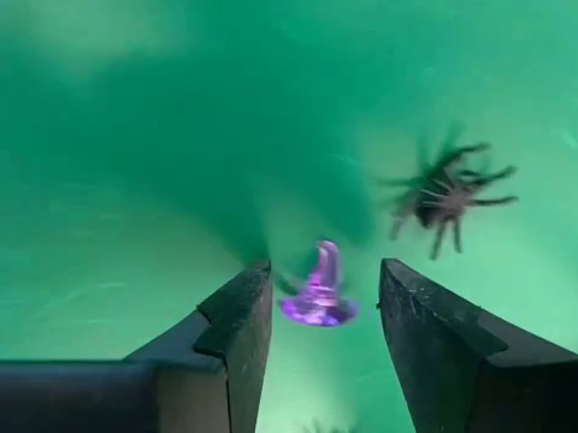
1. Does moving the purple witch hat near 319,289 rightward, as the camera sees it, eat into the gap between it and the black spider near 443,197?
yes
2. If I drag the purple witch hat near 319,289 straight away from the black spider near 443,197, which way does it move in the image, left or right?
left
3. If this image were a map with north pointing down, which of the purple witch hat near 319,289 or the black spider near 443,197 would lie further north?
the purple witch hat
